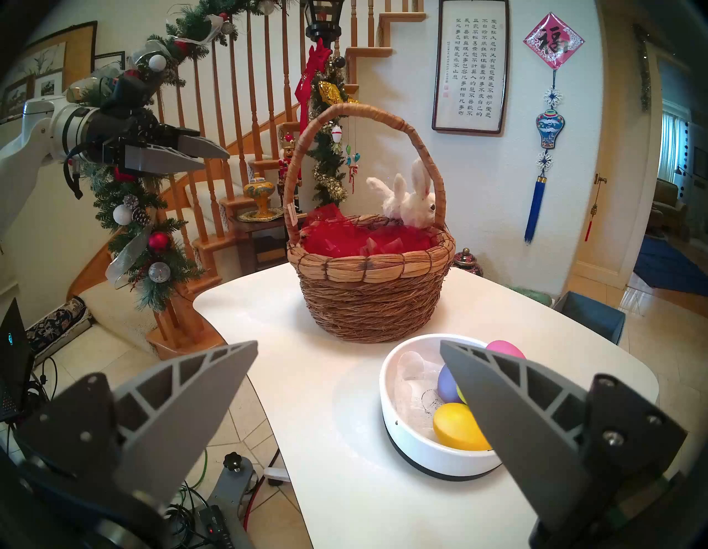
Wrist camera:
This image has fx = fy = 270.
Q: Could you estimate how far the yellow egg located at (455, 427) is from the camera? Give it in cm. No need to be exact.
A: 19 centimetres.
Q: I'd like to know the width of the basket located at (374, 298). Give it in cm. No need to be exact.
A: 23 centimetres.
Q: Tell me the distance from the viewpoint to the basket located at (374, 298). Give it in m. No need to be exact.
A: 0.31 metres.
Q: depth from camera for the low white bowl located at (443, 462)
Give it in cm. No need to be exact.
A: 18 centimetres.
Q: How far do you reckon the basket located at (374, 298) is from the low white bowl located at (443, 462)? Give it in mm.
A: 175 millimetres.
